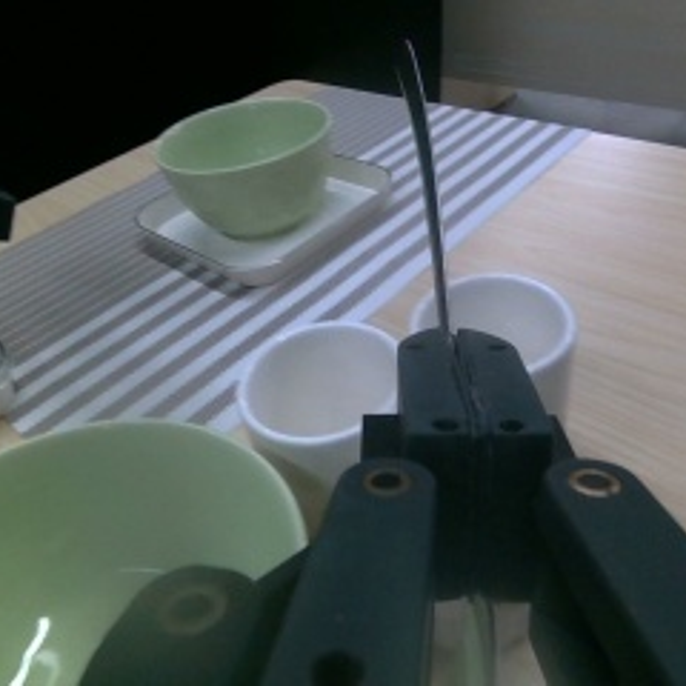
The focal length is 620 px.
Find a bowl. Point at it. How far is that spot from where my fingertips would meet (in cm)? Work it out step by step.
Where the fingertips would meet: pixel (445, 377), depth ≈ 11.2 cm
Bowl: pixel (221, 144), depth ≈ 46.4 cm
Ahead = object depth − fingertip depth = 46.4 − 11.2 = 35.2 cm
Right of the fingertips ≈ -13.9 cm
Down from the fingertips ≈ -15.4 cm
Straight-line distance = √(ahead² + right² + down²) = √(35.2² + (-13.9)² + (-15.4)²) = 40.9 cm
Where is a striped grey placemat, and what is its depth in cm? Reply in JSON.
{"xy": [130, 330], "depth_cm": 37.7}
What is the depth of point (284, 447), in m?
0.207
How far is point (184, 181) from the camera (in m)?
0.385
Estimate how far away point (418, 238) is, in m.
0.417
